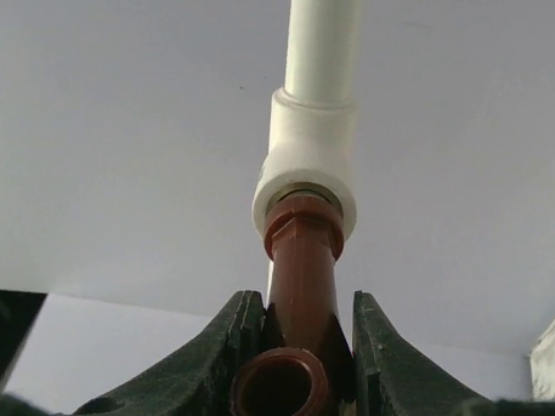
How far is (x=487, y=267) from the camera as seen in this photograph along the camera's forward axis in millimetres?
747

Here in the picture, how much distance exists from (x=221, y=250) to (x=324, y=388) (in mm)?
724

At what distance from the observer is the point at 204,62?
552mm

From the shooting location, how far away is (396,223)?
711mm

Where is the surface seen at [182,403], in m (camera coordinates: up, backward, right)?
(-0.027, -0.073, -0.013)

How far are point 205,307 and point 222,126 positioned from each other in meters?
0.460

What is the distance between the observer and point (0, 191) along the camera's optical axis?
0.791 m

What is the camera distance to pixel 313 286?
0.140 meters

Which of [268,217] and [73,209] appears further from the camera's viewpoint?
[73,209]

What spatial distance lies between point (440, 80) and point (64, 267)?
713 millimetres

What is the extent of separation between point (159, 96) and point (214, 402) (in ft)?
1.818

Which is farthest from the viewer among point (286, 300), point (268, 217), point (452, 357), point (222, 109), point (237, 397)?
point (452, 357)

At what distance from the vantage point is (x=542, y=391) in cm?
80.6

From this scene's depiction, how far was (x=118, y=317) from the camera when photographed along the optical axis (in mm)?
1018

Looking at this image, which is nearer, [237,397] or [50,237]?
[237,397]

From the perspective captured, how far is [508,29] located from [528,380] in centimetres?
69.8

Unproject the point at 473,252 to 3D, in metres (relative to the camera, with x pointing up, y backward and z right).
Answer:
(-0.064, -0.726, 0.279)

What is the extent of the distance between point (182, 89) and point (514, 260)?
501 mm

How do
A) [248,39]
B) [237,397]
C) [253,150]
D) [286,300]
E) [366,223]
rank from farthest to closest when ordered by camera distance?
1. [366,223]
2. [253,150]
3. [248,39]
4. [286,300]
5. [237,397]

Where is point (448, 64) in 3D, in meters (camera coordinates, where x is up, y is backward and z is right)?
(0.140, -0.508, 0.168)

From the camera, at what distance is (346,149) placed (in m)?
0.197

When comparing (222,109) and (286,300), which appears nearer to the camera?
(286,300)

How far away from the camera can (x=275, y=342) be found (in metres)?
0.126
